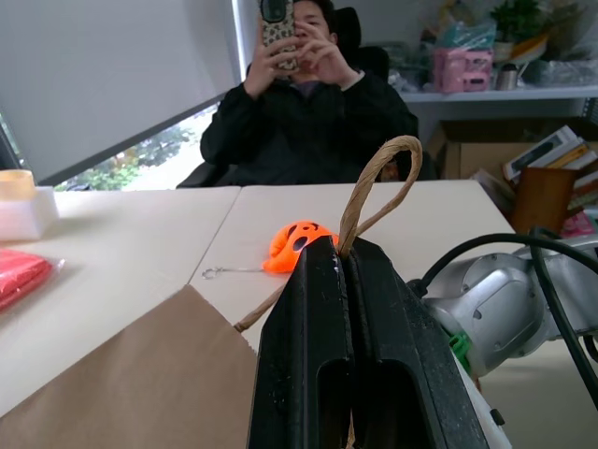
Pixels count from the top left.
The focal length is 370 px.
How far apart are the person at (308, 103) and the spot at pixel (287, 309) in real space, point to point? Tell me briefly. Roughly 91.9 centimetres in a straight line.
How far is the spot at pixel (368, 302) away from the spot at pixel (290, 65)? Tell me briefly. That's roughly 81.4 centimetres.
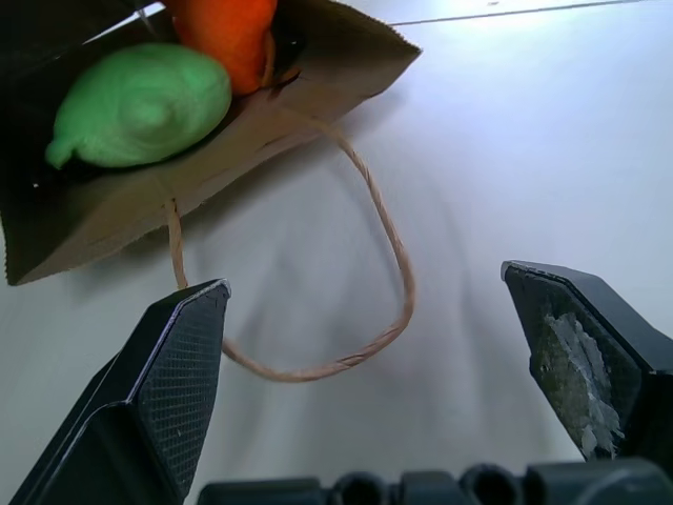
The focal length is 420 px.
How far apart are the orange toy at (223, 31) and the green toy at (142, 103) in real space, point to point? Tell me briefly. Roughly 5.5 centimetres in a straight line.
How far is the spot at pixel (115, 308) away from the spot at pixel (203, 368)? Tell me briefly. That's roughly 10.4 centimetres.
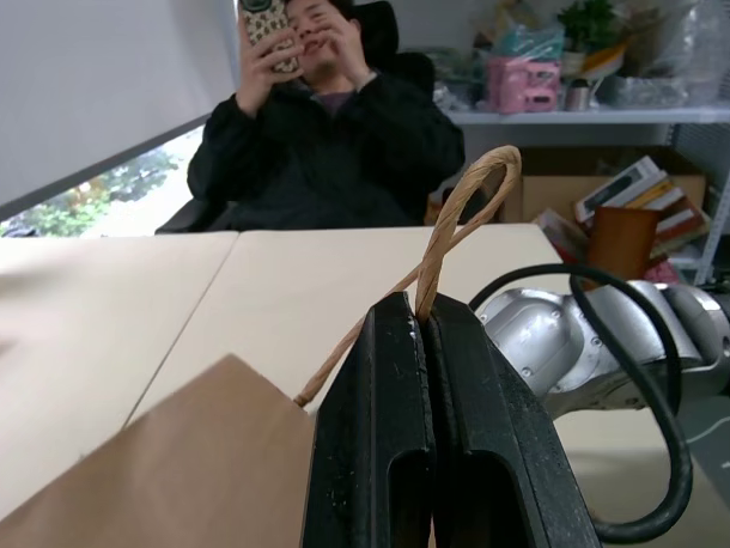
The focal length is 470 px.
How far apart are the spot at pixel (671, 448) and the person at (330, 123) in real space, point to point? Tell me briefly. Roughly 85.2 centimetres in a straight line.
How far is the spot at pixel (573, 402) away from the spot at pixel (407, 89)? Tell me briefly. That's roughly 73.0 centimetres.
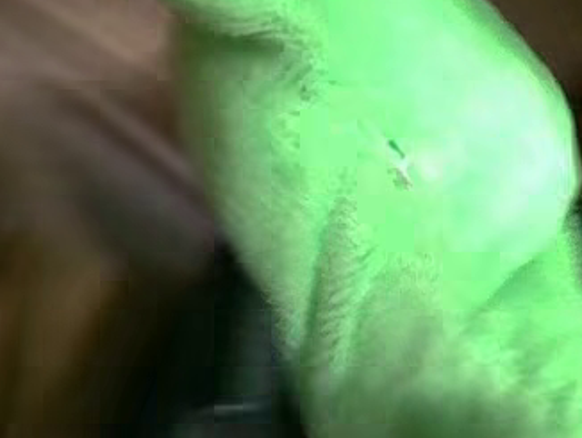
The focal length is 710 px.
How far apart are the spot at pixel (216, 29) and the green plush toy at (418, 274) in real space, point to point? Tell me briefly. Roughly 3.2 centimetres in a straight line.
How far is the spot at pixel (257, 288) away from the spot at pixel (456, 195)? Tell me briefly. That's roughly 2.3 centimetres.
